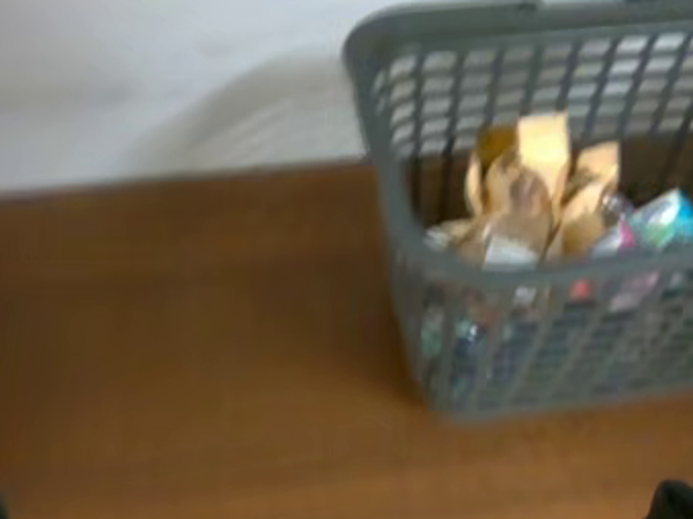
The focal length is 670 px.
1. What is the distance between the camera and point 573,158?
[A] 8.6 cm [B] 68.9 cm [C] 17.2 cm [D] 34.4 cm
B
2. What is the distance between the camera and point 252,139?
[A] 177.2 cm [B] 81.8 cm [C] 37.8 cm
B
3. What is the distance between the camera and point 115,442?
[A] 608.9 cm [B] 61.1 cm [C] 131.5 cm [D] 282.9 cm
B
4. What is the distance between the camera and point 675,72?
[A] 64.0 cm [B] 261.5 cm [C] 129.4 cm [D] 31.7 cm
A
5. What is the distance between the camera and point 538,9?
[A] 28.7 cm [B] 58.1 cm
B
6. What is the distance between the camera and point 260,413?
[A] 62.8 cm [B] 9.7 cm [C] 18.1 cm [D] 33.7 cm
A
